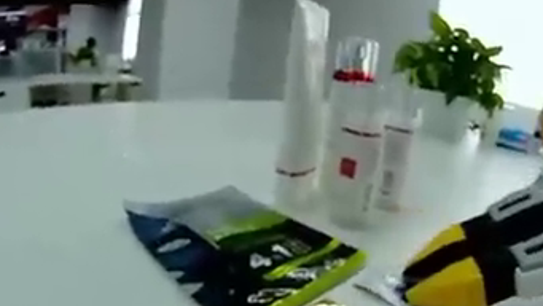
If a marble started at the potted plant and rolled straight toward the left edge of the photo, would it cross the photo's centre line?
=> yes
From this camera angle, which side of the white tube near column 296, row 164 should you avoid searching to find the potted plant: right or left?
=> left
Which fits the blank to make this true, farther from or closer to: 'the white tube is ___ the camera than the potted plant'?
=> closer to
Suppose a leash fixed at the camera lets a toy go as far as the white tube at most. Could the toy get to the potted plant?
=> no
